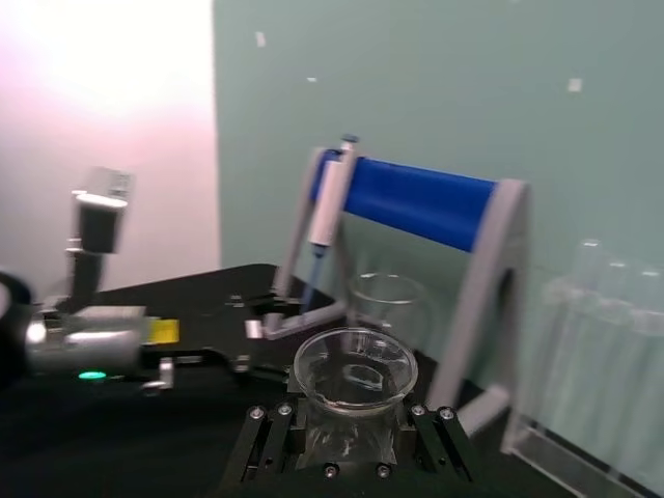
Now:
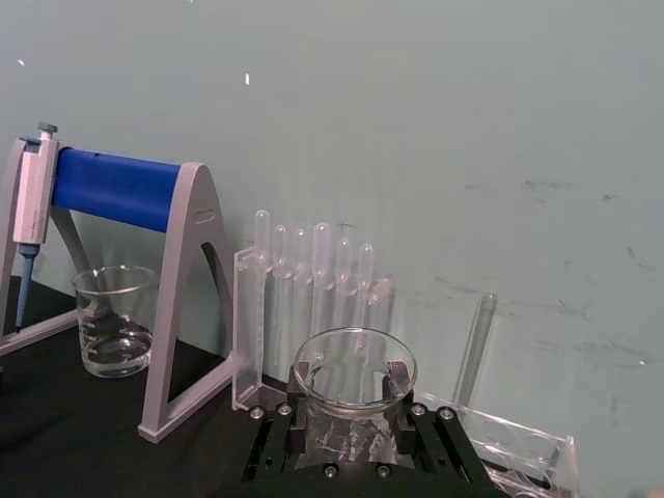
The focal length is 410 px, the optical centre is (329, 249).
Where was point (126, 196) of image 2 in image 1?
[425, 209]
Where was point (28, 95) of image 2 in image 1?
[315, 109]
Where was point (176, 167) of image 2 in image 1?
[491, 184]
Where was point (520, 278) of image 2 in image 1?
out of view
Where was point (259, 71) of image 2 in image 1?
[598, 76]
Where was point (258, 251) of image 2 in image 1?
[574, 286]
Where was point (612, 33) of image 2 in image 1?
out of view
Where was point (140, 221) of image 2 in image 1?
[440, 236]
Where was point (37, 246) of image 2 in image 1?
[325, 248]
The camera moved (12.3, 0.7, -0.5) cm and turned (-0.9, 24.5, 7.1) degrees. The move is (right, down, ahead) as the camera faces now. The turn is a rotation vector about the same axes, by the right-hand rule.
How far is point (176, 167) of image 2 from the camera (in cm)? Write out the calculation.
In image 1: (491, 184)
Lens distortion: small
Corrected for the turn = (491, 184) rotated by (0.9, -24.5, -7.1) degrees = (300, 174)
Parallax in x = 300 - 176 = 124 px
Pixels from centre = 300 - 329 = -29 px
Depth = (focal length * move right - pixels from centre * move ahead) / parallax = (410 * 12.3 - (-29) * (-0.5)) / 124 = (5043 - 14.5) / 124 = 5028.5 / 124 = 40.6 cm
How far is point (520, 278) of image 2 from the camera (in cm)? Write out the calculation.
In image 1: out of view, so can't triangulate
Estimated depth ~ 36.0 cm
